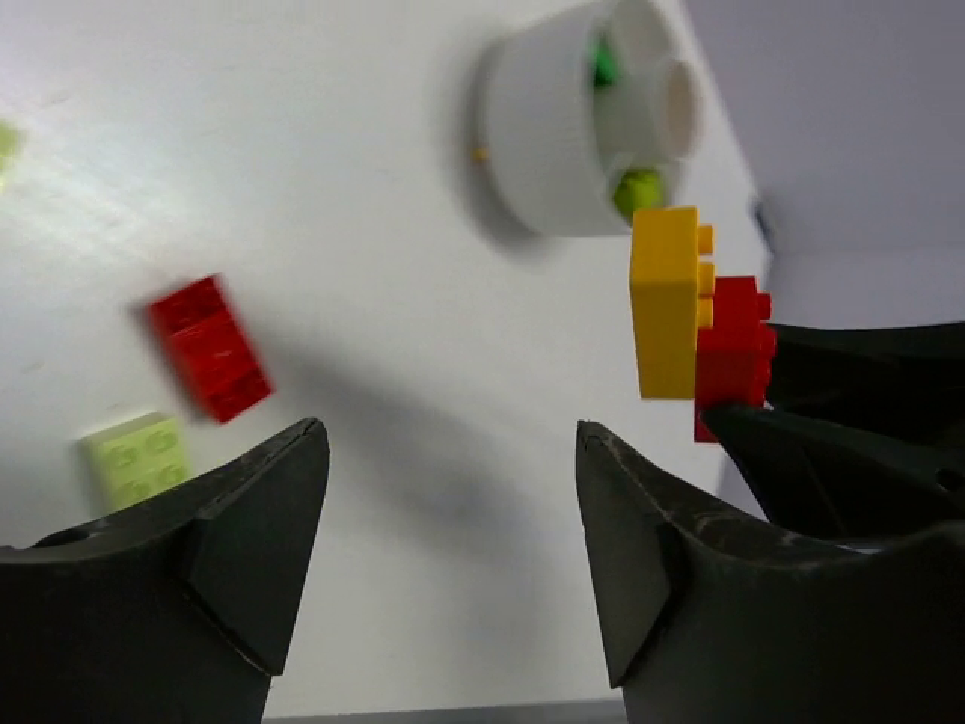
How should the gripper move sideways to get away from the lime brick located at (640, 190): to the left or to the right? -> left
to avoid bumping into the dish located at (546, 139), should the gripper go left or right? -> left
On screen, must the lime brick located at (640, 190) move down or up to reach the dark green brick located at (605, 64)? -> up
